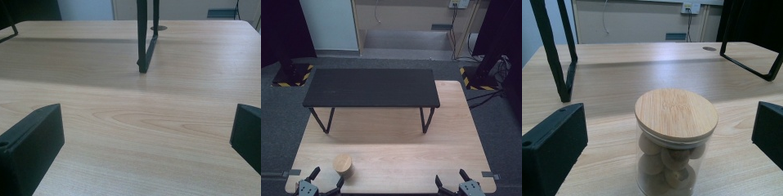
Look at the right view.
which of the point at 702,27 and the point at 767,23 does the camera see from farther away Looks like the point at 702,27.
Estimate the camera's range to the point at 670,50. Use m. Depth: 0.58 m.
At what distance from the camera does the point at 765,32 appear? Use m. Somewhere near 1.45 m.
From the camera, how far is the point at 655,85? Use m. It's roughly 0.34 m from the lens.
